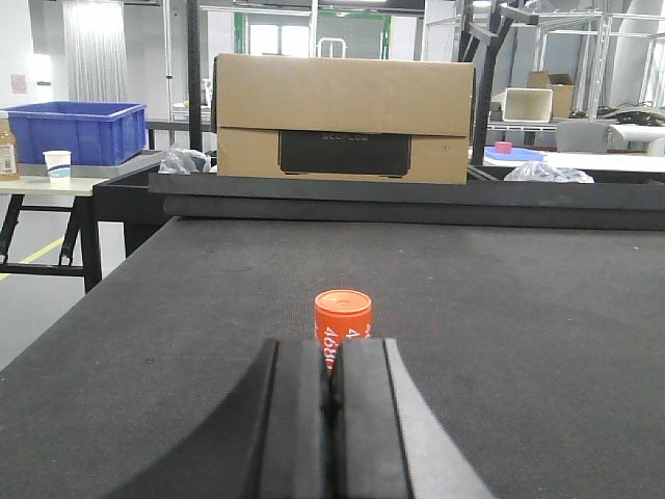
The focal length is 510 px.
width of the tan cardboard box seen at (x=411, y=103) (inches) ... 8.1
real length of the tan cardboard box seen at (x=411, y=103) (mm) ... 448
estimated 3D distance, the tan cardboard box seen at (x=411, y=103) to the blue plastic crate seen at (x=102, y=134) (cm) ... 86.4
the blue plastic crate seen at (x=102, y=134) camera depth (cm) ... 136.1
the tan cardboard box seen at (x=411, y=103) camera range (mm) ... 901
